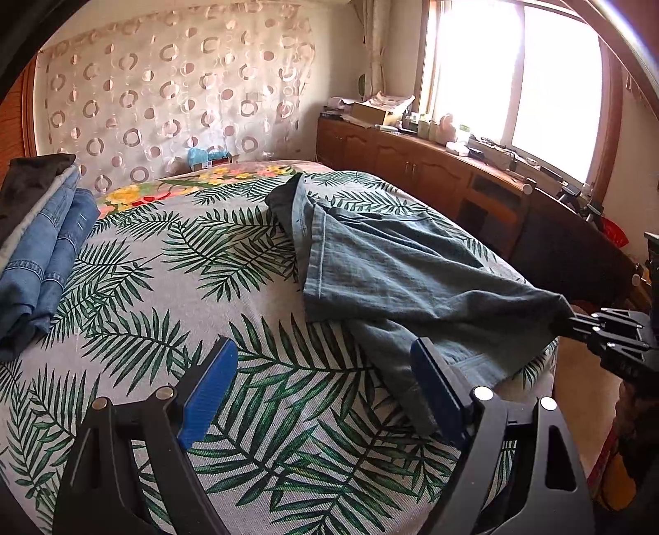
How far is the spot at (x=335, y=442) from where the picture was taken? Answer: Maybe 12 cm.
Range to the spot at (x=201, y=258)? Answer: Depth: 23 cm.
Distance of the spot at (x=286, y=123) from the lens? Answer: It's 175 cm away.
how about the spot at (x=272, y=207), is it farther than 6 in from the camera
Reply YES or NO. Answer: YES.
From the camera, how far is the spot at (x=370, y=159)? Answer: Roughly 153 cm.
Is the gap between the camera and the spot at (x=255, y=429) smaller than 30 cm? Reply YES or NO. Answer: YES.
